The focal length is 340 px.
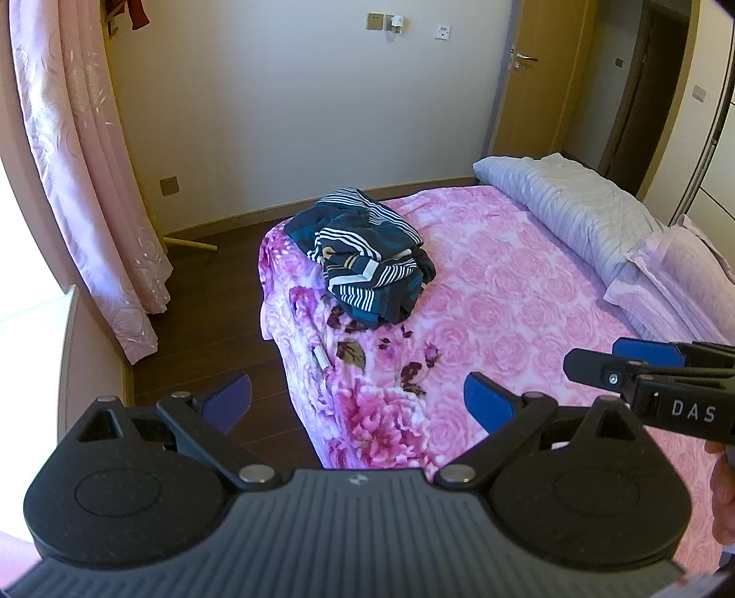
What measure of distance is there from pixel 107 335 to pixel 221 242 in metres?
0.782

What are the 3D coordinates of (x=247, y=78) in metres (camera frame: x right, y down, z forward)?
(-0.456, -0.852, 1.131)

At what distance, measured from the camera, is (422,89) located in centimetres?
160.6

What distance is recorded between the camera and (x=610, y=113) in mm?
2024

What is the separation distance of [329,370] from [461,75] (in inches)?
73.57

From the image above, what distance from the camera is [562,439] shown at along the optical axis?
8.0 cm

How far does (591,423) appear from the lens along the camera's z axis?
0.222ft

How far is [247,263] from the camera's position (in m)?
1.442

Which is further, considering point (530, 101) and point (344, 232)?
point (530, 101)

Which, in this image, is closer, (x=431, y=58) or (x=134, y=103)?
(x=134, y=103)

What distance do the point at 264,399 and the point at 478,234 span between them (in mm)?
828

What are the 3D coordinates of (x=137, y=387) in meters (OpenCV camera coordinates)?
(-0.779, 0.339, 0.972)

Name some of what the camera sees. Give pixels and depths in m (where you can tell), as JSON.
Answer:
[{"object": "grey-striped pillow", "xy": [574, 203], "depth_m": 0.871}, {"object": "pink pillow", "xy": [680, 276]}, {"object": "pink rose-print blanket", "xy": [506, 295], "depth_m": 0.771}, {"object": "wooden door", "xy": [538, 74], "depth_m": 1.814}]

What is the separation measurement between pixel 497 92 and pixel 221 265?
77.86 inches

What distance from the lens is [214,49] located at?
97.1cm

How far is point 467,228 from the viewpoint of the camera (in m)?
0.926

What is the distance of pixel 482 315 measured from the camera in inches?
28.15

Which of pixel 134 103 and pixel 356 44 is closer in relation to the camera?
pixel 134 103
